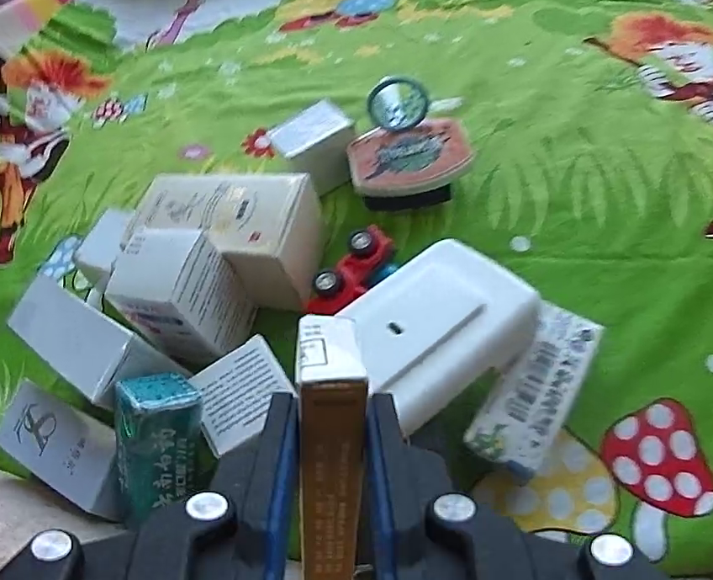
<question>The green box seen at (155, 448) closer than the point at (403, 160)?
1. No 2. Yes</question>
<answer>2.</answer>
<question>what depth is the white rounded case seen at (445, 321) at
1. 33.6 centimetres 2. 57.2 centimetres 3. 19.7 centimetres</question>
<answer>3.</answer>
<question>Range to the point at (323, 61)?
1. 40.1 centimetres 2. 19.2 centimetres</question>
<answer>1.</answer>
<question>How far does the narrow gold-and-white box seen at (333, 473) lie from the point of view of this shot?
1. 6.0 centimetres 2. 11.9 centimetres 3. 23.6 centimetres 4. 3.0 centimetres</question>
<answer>2.</answer>
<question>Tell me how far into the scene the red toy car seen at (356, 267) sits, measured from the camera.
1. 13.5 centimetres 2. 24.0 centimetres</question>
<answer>2.</answer>
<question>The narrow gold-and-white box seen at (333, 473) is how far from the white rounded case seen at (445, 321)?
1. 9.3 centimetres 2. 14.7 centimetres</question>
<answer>1.</answer>
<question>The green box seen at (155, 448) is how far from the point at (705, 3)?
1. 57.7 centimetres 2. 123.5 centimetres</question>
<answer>1.</answer>
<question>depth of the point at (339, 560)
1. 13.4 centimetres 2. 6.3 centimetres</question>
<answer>1.</answer>
